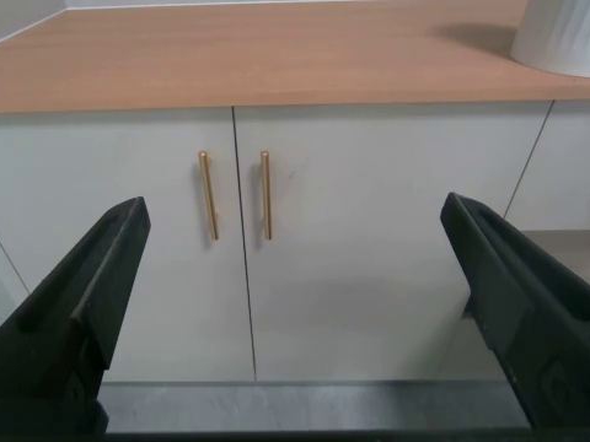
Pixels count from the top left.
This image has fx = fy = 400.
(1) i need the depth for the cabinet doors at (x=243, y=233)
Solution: 62.1 centimetres
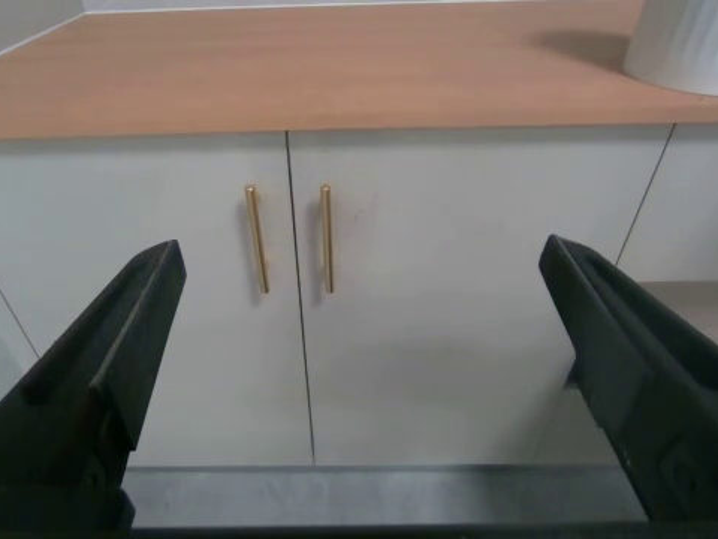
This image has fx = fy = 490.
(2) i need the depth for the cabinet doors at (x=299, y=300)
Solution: 64.1 centimetres
